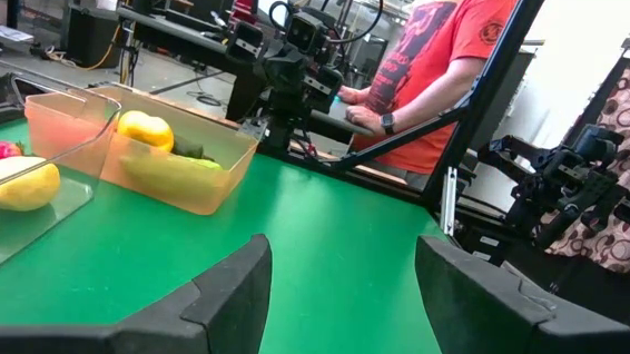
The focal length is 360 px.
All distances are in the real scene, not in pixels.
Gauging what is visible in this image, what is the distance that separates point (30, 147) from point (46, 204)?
149 mm

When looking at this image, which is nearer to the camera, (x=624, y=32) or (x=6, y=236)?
(x=6, y=236)

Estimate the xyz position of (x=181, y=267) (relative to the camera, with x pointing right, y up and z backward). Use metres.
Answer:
(-0.132, -0.090, -0.353)

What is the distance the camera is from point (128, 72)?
1.130 m

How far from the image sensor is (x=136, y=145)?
42.4 centimetres

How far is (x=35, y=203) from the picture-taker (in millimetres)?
338

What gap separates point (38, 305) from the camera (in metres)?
0.260

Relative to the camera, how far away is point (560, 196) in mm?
745

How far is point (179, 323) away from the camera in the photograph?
57 millimetres

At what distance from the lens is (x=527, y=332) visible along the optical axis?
0.191 feet

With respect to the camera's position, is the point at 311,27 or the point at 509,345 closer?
the point at 509,345

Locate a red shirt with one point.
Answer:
(454, 50)

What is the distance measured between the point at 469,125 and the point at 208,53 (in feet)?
2.381

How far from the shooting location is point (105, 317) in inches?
10.65

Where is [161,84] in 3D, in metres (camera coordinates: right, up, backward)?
(-1.436, 0.872, -3.387)

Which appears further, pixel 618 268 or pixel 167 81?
pixel 167 81

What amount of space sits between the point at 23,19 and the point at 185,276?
16.238 ft

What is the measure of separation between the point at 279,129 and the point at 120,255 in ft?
1.496
